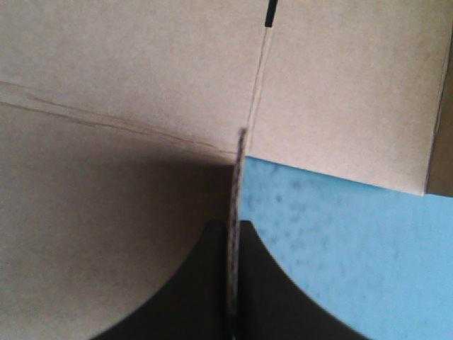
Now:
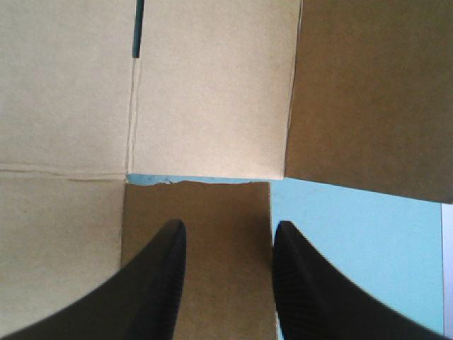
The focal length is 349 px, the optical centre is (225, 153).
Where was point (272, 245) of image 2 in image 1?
on the gripper
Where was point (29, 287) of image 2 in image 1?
out of view
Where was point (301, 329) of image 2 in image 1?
on the gripper
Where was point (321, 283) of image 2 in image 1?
on the gripper
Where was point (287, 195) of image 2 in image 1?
[433, 313]
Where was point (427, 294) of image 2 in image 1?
out of view
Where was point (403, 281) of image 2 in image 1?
out of view
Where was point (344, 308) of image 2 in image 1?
on the gripper
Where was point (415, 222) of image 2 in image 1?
out of view
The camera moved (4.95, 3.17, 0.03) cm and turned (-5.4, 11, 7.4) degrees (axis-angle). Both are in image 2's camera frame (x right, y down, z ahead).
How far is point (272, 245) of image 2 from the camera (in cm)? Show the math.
Match in image 1: it moves with the camera, so can't triangulate
Depth ≈ 12.0 cm
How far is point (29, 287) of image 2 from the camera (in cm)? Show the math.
Match in image 1: out of view, so can't triangulate
Depth ≈ 15.9 cm
